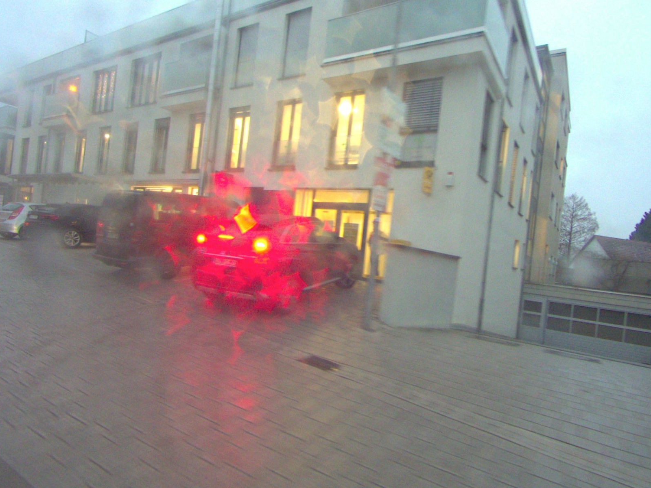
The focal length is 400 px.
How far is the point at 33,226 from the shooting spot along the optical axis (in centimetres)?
1369

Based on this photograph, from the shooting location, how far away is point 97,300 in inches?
280

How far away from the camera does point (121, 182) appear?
66.4 feet

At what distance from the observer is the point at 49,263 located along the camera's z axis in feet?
34.7

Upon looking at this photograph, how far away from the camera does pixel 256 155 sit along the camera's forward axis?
15107 millimetres

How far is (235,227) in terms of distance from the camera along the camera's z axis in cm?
678

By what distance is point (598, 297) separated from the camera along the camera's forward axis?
61.5 ft

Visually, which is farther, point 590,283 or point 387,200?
point 590,283

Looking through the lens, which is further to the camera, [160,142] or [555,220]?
[555,220]

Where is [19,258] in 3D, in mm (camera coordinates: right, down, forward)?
(-8121, 379, 10861)

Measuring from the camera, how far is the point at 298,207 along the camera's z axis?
15268mm

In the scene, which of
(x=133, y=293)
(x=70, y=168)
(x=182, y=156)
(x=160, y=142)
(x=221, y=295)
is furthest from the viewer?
(x=70, y=168)

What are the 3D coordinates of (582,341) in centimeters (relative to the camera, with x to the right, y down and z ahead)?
(1247, 455, 1911)

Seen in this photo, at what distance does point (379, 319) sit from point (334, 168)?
22.9 ft

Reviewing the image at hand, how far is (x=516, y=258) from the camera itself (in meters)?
18.6

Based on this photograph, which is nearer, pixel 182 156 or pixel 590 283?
pixel 182 156

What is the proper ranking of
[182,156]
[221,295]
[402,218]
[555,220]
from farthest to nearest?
1. [555,220]
2. [182,156]
3. [402,218]
4. [221,295]

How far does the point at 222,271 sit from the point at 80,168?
69.4 feet

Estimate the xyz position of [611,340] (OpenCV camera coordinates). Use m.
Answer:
(13.45, 4.38, 18.47)

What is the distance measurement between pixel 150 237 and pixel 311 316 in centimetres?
432

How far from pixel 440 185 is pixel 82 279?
9.01 m

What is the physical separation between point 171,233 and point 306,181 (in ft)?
18.0

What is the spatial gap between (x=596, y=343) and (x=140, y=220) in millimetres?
20289
